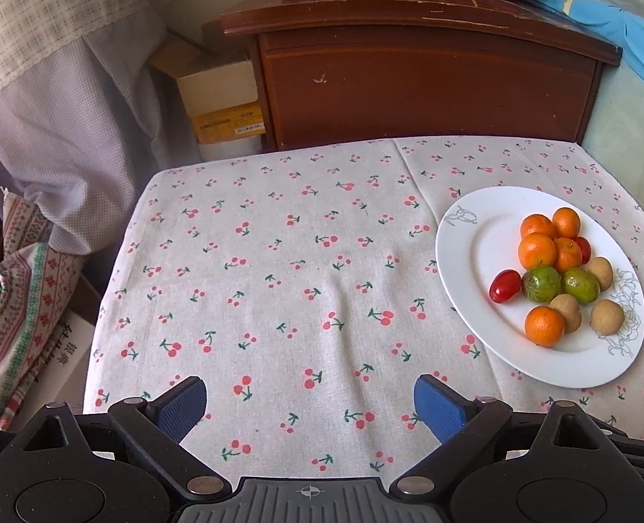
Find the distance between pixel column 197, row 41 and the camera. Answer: 65 cm.
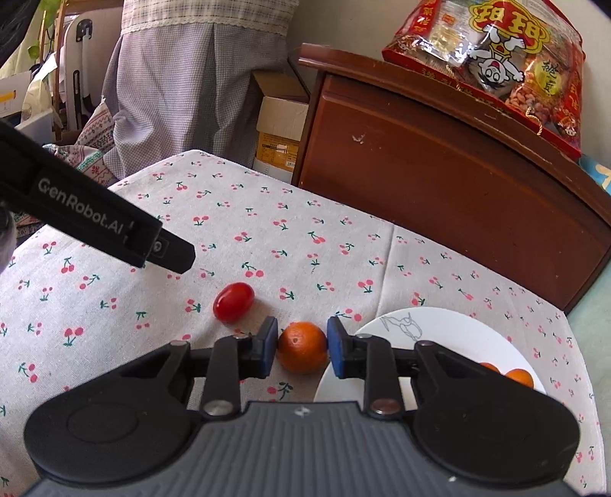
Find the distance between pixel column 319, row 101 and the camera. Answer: 30 cm.
